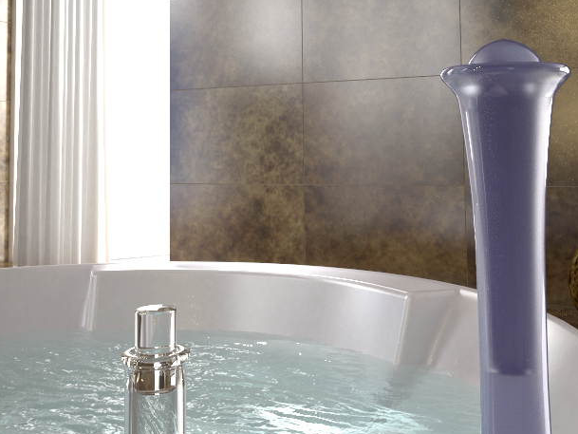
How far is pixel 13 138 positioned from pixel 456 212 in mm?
2147

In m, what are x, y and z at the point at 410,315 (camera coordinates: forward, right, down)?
(1.61, 0.23, 0.19)

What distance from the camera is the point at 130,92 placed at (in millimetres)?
4011

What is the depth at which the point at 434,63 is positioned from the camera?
8.57 ft

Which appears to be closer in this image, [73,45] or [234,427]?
[234,427]

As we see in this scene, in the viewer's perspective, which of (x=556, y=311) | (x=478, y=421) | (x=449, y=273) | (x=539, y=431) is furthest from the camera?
(x=449, y=273)

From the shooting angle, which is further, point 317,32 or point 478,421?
point 317,32

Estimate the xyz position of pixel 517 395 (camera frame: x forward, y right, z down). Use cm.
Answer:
(33, 9, 7)

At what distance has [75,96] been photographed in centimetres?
334

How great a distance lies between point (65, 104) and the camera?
3.39 m

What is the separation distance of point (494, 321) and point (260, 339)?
1555 mm

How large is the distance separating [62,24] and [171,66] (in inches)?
22.7

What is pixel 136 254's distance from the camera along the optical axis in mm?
4204

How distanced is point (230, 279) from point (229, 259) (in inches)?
43.8

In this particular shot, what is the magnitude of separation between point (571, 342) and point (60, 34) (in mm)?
2714

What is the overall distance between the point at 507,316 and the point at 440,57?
7.78 ft

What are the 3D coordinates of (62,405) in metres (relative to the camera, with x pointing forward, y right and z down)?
(1.43, -0.36, 0.30)

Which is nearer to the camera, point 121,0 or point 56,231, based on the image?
point 56,231

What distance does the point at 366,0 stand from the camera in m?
2.71

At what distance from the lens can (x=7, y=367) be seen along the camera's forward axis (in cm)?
170

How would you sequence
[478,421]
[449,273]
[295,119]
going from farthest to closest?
[295,119] → [449,273] → [478,421]

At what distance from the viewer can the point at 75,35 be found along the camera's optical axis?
333 cm

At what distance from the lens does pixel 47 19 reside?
11.1 feet
